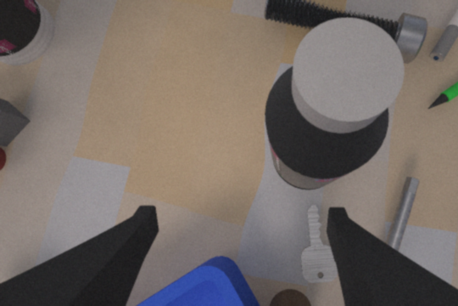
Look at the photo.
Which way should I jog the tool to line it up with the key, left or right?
right
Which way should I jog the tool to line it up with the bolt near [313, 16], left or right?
right
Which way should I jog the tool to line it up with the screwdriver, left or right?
right
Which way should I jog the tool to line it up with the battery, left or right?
right
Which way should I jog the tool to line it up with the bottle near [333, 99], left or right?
right
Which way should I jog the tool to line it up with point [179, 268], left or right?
left
